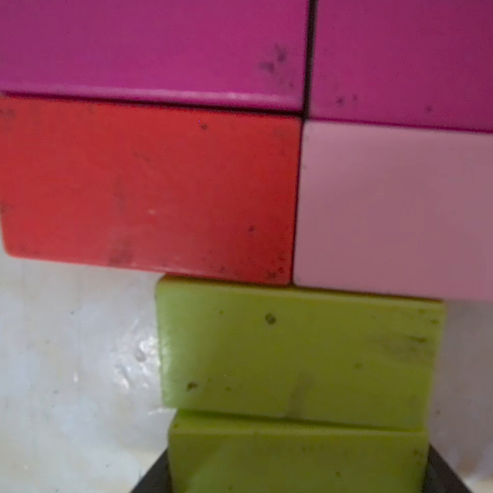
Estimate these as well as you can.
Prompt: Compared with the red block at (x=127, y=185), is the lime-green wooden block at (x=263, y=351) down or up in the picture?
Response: Down.

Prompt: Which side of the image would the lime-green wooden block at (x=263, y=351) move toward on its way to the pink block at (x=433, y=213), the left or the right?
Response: Right.

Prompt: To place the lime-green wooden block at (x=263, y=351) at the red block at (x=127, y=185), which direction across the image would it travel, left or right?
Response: Left.

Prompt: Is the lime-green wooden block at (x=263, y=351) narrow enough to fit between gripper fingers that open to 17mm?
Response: No.

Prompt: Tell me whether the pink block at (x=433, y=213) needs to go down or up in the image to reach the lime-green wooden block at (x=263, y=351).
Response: Down.

